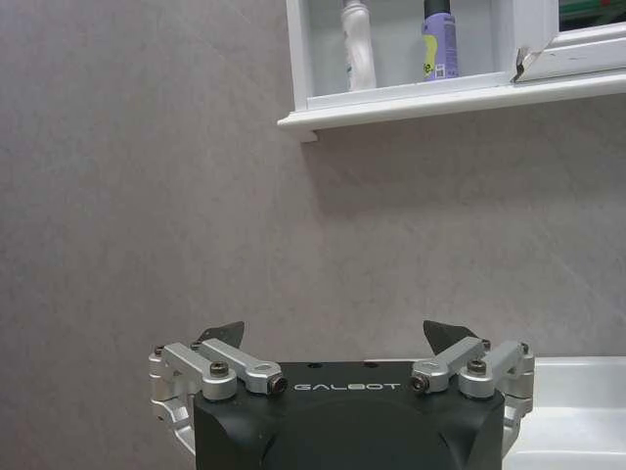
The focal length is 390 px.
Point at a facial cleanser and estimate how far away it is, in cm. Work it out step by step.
Location: (359, 46)
Endpoints: (345, 46), (371, 43)
Size in the image = √((371 - 345)² + (46 - 43)²) = 26 px
True size ≈ 3.6 cm
Depth = focal length × true size / size in the image = 390 × 3.6 / 26 = 54.0 cm
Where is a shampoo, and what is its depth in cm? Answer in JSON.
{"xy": [440, 41], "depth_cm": 50.4}
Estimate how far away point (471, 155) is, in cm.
57.8
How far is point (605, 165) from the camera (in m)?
0.546
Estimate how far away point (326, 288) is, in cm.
64.3
